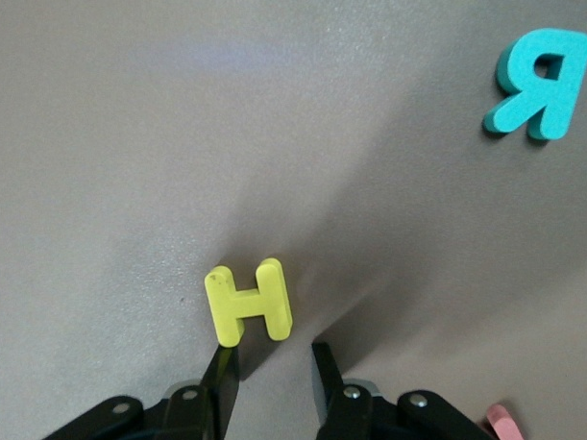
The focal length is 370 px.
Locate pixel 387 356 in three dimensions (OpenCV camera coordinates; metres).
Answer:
(0.039, 0.057, 0.152)

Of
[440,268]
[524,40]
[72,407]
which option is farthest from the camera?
[72,407]

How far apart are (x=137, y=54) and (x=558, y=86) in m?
0.147

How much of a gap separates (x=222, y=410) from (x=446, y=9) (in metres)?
0.159

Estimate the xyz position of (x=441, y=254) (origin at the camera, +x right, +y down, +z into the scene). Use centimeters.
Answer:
(5.7, 1.3, 14.2)

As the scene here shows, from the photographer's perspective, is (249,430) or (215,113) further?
(249,430)

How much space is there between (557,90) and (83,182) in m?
0.175

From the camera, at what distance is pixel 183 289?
0.152 metres

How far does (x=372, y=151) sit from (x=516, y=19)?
6.5cm

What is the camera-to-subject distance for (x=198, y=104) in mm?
138

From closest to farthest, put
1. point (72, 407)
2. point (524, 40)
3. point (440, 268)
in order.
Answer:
point (524, 40) → point (440, 268) → point (72, 407)

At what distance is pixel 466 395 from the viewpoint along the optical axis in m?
0.153

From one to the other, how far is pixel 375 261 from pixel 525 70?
0.273 feet

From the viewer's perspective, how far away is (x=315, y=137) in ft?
0.451

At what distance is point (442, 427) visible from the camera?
9.5 cm

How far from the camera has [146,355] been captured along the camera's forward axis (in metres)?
0.158

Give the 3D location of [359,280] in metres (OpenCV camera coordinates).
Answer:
(0.026, 0.024, 0.146)

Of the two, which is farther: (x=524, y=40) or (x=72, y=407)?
(x=72, y=407)

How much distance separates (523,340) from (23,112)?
21.5 centimetres

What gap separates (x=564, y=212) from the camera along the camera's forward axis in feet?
0.449

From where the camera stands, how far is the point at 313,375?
151 mm

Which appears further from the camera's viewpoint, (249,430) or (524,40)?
(249,430)

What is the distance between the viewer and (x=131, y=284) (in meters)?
0.153
